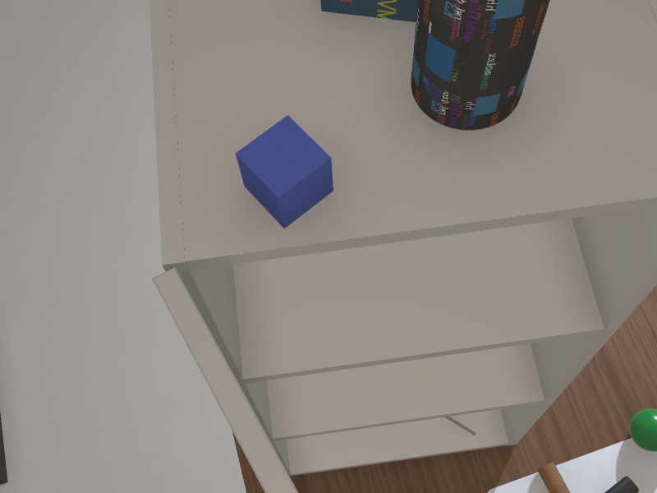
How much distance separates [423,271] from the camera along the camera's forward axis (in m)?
0.695

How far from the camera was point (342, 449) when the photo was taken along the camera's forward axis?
110.7 centimetres

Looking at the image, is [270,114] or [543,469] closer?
[270,114]

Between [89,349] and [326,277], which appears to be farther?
[89,349]

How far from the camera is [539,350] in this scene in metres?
0.879

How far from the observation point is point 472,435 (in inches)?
43.65

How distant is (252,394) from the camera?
720 mm

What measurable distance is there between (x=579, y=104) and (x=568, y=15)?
68mm

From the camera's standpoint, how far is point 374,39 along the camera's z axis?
0.503 m

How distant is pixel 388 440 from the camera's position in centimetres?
111.0

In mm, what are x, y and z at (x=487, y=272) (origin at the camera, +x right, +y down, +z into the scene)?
(137, 22, 692)

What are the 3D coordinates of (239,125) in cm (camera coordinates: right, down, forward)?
(-5.3, -7.2, 48.0)

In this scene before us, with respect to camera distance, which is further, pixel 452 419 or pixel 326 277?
pixel 452 419

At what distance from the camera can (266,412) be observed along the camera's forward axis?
2.772 feet

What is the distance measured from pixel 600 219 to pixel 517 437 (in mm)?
508

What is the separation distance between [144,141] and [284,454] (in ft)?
4.066

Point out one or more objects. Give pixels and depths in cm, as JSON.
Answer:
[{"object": "block", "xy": [286, 171], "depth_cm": 42.3}]

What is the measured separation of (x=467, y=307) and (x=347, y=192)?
0.260 m
